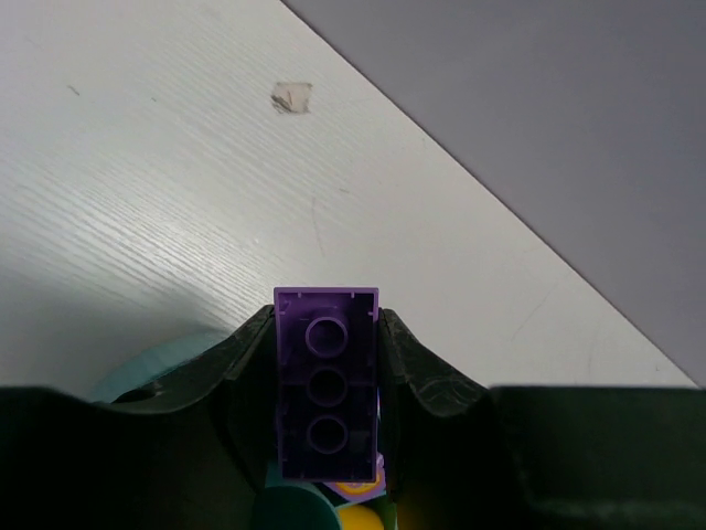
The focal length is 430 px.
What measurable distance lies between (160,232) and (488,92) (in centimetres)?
22.1

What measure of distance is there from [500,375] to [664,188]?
186mm

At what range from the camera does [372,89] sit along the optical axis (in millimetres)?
314

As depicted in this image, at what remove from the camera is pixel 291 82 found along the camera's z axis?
11.17 inches

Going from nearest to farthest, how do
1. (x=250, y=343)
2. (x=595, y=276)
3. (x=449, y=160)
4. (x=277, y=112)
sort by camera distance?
(x=250, y=343)
(x=277, y=112)
(x=449, y=160)
(x=595, y=276)

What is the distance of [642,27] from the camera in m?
0.203

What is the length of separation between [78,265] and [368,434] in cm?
17.7

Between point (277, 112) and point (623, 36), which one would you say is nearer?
point (623, 36)

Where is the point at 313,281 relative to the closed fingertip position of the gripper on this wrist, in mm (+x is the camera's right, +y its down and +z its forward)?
(-15, -9, 138)

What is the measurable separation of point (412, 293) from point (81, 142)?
0.230 meters

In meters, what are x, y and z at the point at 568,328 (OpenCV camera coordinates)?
(0.217, 0.057, 0.417)

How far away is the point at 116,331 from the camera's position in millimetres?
230

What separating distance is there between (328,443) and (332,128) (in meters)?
0.221

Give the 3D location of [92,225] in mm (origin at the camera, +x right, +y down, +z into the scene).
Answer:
(-133, -23, 226)

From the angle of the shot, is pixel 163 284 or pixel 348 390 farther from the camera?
pixel 163 284

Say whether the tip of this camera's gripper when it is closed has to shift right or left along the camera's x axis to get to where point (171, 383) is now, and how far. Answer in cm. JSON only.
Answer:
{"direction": "left", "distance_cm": 2.7}

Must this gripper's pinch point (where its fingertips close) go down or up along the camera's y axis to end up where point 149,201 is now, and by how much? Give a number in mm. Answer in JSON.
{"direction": "up", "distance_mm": 54}

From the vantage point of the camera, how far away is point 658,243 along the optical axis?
1.104 feet

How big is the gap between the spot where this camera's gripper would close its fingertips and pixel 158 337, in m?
0.136

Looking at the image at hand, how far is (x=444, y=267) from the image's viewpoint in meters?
0.342

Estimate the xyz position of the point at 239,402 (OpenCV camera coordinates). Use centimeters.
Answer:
(-2.1, 2.7, 8.8)

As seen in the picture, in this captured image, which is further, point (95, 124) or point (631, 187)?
point (631, 187)

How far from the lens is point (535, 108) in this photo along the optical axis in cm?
27.4

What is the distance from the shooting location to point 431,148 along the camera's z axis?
1.113ft

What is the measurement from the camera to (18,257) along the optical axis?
21.0 cm

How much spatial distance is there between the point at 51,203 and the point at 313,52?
7.35 inches

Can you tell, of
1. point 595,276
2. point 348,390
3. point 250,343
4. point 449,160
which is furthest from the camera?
point 595,276
